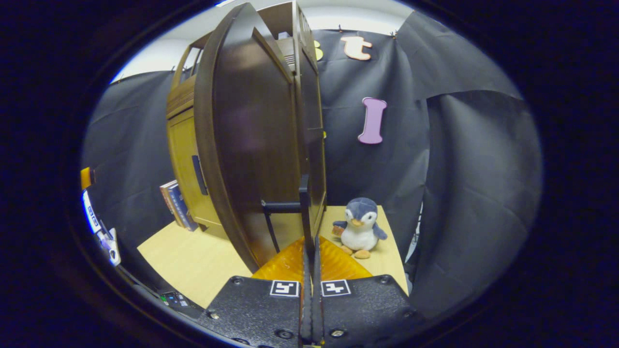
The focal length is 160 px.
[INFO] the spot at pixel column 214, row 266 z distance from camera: 37.5 cm
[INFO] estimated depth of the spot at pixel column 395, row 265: 35.8 cm
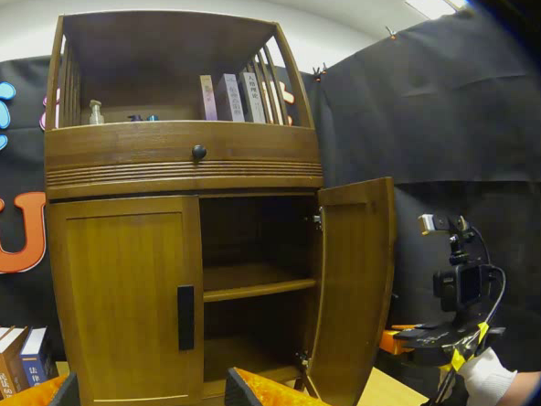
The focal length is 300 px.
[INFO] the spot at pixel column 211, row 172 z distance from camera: 51.9 cm
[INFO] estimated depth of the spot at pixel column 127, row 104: 79.1 cm
